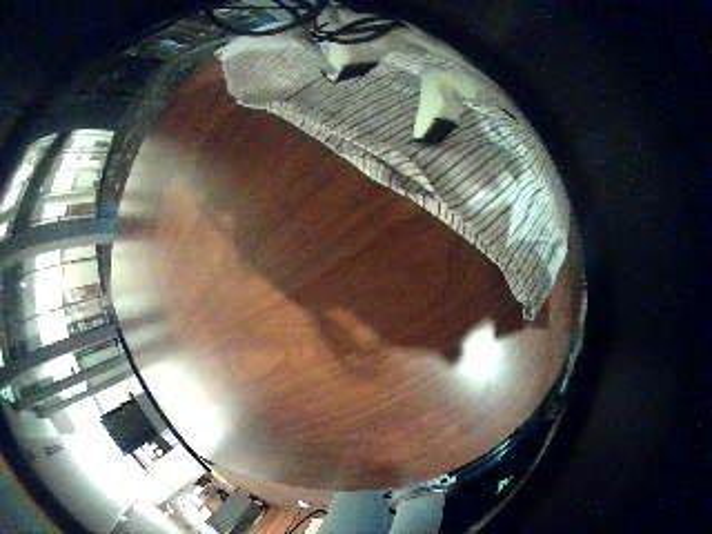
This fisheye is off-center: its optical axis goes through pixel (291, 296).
> What distance separates the spot at [419, 403] from the camera?
6.6 centimetres
> What distance separates the spot at [156, 252] from the camera?
14.8 centimetres
> What distance separates the spot at [325, 265] from the camera?
7.6 centimetres
> What distance separates the spot at [390, 294] from the camera?
6.6 centimetres
> What distance separates the spot at [225, 363] from the camera?
12.6 centimetres
